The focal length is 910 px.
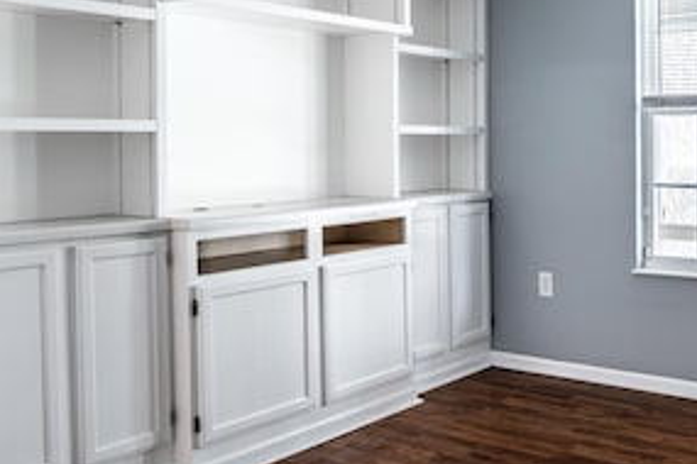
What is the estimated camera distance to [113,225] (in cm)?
332

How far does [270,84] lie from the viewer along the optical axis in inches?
168

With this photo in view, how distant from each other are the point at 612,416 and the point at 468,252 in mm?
1218

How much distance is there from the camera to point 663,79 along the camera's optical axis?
4427mm

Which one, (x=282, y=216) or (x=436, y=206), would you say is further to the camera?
(x=436, y=206)

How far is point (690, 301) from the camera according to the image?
172 inches

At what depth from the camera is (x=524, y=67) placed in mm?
4898

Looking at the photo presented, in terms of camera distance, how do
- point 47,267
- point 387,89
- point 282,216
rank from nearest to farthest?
point 47,267 → point 282,216 → point 387,89

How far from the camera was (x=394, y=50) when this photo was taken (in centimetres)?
437

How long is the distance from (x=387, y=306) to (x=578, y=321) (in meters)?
1.15

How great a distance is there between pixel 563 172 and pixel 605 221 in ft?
1.16

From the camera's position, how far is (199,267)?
3567 mm

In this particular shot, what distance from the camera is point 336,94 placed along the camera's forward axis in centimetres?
459

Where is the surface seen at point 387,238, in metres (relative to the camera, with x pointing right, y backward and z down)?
(0.20, -4.41, 0.03)

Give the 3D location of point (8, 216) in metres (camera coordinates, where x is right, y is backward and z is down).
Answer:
(-1.18, -3.39, -0.07)

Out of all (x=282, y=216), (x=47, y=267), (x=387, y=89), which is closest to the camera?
(x=47, y=267)

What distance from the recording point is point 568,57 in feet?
15.4

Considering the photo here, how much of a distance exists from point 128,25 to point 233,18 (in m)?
0.57

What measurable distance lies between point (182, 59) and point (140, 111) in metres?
0.48

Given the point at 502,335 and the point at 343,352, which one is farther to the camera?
the point at 502,335

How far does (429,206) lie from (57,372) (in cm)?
207

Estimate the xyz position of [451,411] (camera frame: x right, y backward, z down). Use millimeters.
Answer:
(497, -4360, 845)
